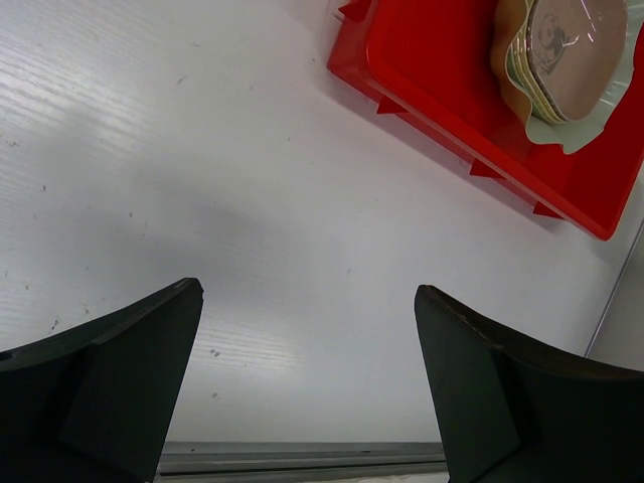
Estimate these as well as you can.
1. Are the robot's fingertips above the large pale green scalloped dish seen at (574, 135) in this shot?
No
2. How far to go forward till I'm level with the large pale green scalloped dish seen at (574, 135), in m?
~0.282 m
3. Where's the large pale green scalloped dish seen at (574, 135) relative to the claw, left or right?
Right
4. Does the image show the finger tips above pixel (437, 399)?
Yes
